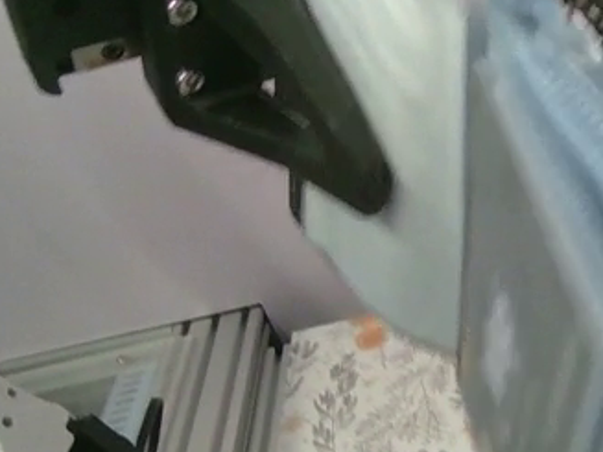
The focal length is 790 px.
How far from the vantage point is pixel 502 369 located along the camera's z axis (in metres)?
0.120

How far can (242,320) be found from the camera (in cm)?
79.1

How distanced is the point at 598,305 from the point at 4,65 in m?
0.673

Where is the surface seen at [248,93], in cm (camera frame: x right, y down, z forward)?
(-1.2, -3.2, 20.1)

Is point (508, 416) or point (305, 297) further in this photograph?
point (305, 297)

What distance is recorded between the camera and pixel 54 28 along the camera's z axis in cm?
19.6

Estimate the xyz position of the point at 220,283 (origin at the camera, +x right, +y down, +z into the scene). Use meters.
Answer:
(-0.072, 0.054, 0.789)

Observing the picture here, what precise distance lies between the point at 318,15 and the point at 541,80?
0.073 metres

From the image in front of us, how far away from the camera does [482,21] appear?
11.3 centimetres

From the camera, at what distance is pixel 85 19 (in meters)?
0.197

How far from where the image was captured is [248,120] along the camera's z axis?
193mm

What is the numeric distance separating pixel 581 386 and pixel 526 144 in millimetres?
32

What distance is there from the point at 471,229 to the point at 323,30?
0.058 metres

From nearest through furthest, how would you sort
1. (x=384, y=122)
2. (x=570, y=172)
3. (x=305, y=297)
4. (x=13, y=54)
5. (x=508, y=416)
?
(x=570, y=172)
(x=508, y=416)
(x=384, y=122)
(x=13, y=54)
(x=305, y=297)

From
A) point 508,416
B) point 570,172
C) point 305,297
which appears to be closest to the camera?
point 570,172

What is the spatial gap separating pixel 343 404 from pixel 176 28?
50.1 centimetres

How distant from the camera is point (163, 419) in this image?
704 millimetres

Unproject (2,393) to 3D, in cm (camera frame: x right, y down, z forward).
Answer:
(-15.2, 8.9, 46.1)

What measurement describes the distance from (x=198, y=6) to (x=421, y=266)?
0.257 ft

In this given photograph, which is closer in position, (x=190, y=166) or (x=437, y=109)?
(x=437, y=109)

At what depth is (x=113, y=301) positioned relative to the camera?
813 millimetres

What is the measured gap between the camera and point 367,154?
157mm
